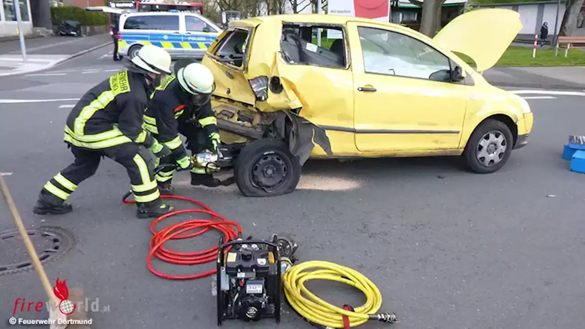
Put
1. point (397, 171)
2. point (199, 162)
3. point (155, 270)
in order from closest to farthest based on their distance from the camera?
point (155, 270) < point (199, 162) < point (397, 171)

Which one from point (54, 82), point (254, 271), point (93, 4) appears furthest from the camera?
point (93, 4)

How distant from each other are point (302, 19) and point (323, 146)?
4.65ft

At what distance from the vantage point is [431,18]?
1750 centimetres

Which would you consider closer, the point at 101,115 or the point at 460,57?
the point at 101,115

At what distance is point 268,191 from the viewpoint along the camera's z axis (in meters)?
5.38

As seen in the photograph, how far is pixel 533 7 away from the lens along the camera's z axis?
39.4 metres

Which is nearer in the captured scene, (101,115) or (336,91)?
(101,115)

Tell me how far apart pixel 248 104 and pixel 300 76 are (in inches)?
24.7

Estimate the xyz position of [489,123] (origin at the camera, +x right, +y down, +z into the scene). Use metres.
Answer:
(2.31, -0.48, 6.06)

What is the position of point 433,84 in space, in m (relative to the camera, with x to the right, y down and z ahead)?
(1.56, -0.88, 5.70)

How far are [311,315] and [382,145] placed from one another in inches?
113

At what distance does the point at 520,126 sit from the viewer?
20.4ft

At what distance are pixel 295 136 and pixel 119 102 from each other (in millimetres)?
1757

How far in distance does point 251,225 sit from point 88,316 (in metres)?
1.76

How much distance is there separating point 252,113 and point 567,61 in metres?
19.3

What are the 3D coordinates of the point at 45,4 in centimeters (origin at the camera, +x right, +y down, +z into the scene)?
(-1633, -1061, 3425)

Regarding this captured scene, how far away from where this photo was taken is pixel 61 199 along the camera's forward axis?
478 cm

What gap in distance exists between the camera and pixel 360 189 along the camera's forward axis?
18.9 feet

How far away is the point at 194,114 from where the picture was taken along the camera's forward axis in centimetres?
531

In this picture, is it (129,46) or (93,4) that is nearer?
(129,46)

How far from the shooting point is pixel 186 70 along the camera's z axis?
4.86m

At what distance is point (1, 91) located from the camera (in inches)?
478
